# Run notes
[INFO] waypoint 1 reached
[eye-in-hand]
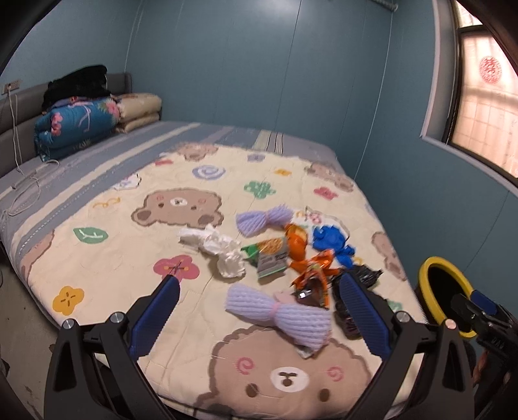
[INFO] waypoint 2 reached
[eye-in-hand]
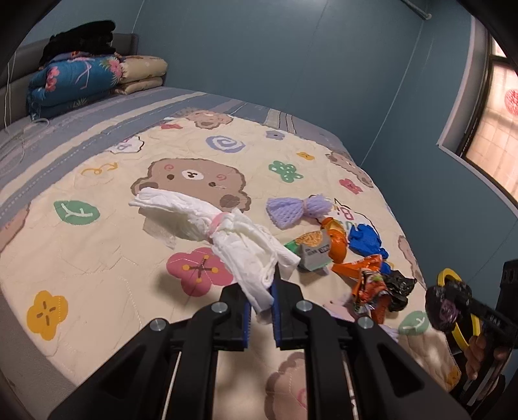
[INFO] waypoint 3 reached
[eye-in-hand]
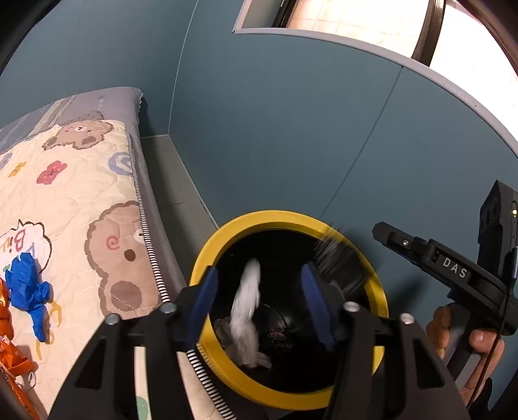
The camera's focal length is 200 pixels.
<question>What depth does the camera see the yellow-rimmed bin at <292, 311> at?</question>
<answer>41.3 cm</answer>
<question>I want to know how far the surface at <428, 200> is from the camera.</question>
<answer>24.5 cm</answer>
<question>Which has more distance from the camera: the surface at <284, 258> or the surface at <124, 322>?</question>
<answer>the surface at <284, 258></answer>
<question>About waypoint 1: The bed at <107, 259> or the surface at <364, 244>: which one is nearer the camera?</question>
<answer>the bed at <107, 259></answer>
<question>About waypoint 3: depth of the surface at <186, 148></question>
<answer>113.4 cm</answer>
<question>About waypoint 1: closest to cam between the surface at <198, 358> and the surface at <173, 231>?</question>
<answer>the surface at <198, 358></answer>
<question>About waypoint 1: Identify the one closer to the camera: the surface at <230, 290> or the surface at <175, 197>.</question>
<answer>the surface at <230, 290></answer>
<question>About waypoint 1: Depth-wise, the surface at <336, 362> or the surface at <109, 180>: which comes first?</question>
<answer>the surface at <336, 362></answer>
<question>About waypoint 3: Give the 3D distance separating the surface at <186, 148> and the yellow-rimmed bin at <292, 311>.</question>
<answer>110.9 cm</answer>
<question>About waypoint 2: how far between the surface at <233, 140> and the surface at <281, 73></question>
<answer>125.8 cm</answer>
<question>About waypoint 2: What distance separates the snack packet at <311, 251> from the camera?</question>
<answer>27.2 cm</answer>
